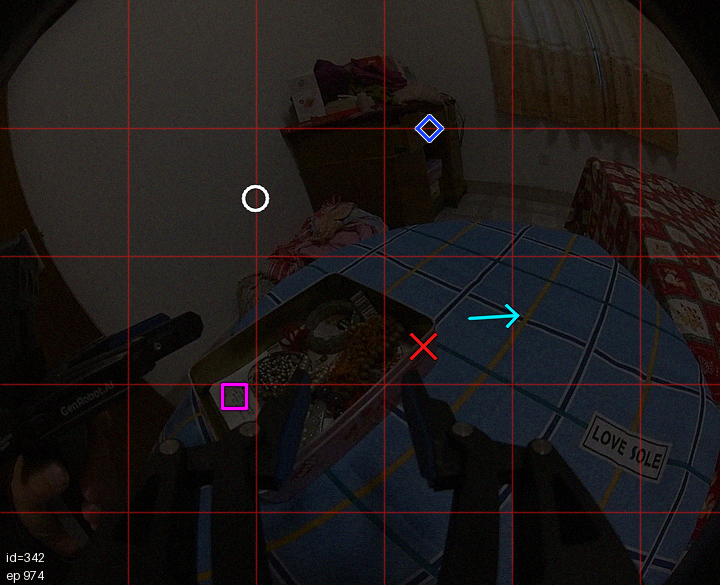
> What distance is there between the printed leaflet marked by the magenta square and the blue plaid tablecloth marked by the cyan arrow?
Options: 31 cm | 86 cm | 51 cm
31 cm
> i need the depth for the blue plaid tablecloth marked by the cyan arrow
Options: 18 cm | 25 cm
25 cm
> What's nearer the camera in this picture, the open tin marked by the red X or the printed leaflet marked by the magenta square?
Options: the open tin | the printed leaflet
the open tin
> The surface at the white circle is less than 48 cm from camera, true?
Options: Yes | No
No
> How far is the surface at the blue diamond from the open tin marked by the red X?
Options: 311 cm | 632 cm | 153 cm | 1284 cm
153 cm
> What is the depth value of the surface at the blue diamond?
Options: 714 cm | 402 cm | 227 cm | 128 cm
128 cm
